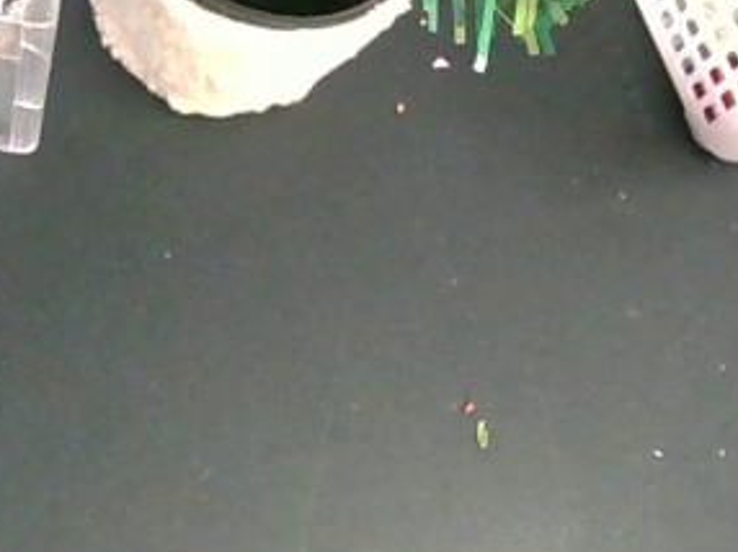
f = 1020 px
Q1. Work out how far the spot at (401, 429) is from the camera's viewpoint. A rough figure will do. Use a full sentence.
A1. The range from the camera to the spot at (401, 429) is 33 centimetres.

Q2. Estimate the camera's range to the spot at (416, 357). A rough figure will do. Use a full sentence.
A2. Measured from the camera, the spot at (416, 357) is 34 centimetres away.

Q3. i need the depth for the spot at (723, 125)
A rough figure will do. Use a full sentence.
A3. The spot at (723, 125) sits 39 centimetres from the camera.

